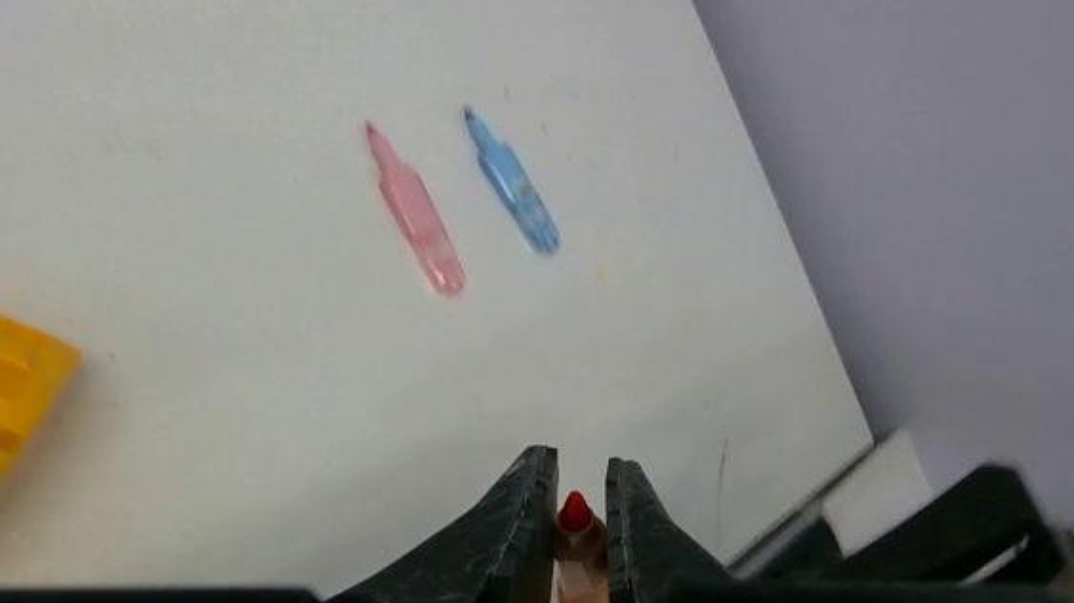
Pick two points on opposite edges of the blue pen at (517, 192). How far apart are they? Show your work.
Real size ≈ 11.7 cm
Endpoints: (465, 107), (553, 250)
Size in the image = √((553 − 465)² + (250 − 107)²) = 168 px
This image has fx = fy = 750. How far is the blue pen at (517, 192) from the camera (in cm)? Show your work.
Depth = focal length × real size ÷ size in the image = 750 × 11.7 ÷ 168 = 52.2 cm
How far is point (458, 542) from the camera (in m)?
0.10
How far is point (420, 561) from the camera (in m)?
0.09
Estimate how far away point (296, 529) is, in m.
0.39
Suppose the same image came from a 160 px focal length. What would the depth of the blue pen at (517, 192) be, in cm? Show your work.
Depth = focal length × real size ÷ size in the image = 160 × 11.7 ÷ 168 = 11.1 cm
